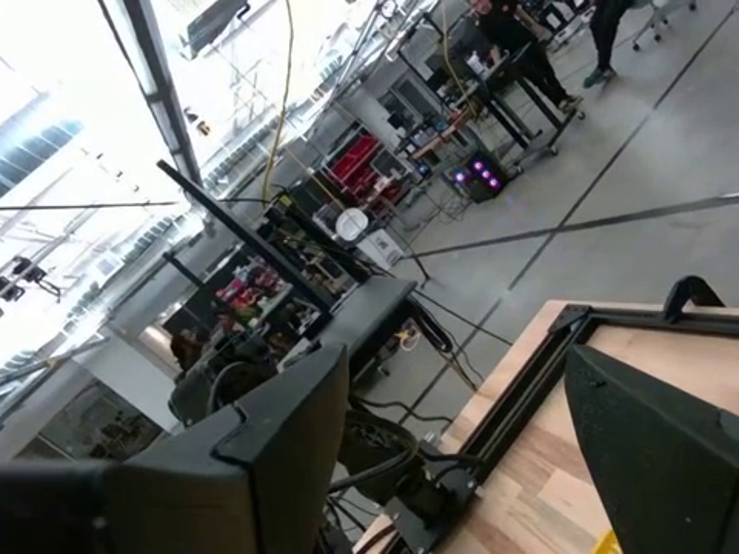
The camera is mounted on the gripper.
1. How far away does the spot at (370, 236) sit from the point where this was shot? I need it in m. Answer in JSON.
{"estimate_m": 5.279}
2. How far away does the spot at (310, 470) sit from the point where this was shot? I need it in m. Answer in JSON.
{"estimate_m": 0.082}
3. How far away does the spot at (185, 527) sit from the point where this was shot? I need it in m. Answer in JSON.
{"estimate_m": 0.047}
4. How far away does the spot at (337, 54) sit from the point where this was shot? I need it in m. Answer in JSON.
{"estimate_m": 4.685}
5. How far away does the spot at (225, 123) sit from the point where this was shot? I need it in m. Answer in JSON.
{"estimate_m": 4.512}
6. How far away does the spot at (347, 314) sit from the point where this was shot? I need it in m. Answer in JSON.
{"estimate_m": 1.426}
